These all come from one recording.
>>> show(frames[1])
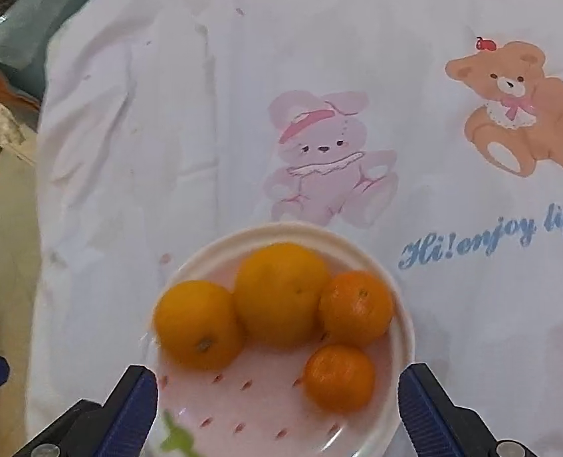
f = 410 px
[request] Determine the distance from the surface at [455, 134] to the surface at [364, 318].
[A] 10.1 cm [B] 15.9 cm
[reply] B
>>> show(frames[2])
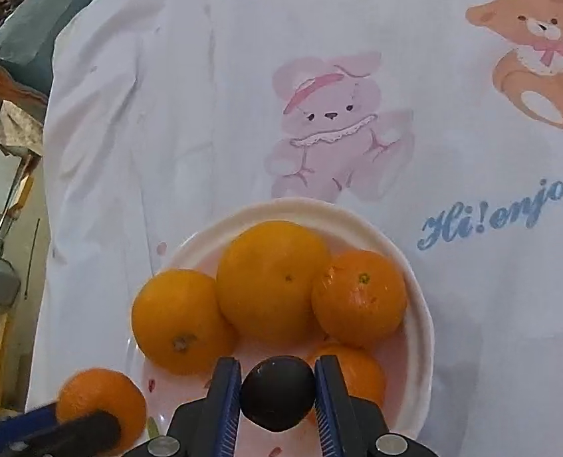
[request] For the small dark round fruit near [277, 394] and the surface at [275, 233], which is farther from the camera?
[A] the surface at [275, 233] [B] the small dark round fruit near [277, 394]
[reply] A
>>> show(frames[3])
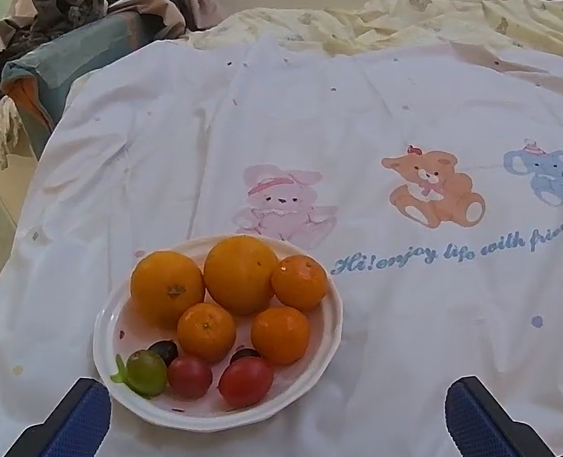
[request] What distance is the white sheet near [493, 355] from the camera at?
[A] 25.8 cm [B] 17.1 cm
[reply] A
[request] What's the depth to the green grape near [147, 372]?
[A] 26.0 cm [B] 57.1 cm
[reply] A
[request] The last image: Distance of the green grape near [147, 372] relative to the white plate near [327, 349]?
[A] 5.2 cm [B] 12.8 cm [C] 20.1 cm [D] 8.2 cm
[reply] B
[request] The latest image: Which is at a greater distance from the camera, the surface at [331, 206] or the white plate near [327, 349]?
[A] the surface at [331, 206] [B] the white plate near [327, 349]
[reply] A
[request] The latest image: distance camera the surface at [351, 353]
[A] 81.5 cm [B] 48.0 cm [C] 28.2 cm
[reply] C
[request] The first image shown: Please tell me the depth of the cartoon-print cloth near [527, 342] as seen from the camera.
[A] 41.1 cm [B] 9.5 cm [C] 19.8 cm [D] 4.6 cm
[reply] C
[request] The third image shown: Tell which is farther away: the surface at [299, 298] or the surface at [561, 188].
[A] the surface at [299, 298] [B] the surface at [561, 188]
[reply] B
